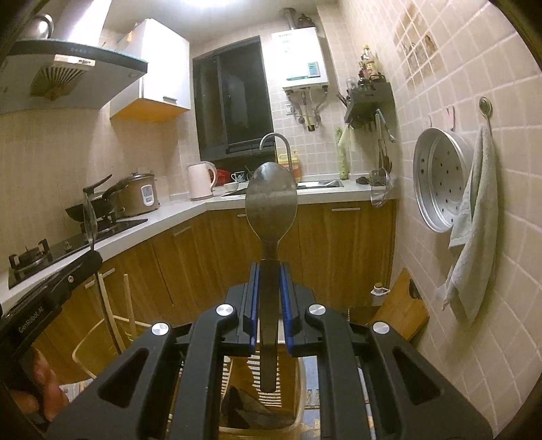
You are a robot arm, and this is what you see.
Tell me how far into the scene the white counter at <190, 211> sits, measured from the camera. Around 40.4 inches.
is the spot at <440, 179> closer than 40 inches to the camera
Return a boolean. True
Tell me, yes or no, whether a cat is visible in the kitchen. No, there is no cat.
Is the rice cooker at <140, 193> nearer the camera than the metal spoon at <271, 200> is? Return a boolean. False
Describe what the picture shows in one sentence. A black gripper reaches around a dark-handled metal spoon standing in a utensil holder, in a tiled kitchen with wooden cabinets and a white countertop.
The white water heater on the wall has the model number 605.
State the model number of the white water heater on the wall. Model 605
What's the z-distance of the spot at <200, 180> from the camera? Around 50.1 inches.
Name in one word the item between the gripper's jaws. Spoon
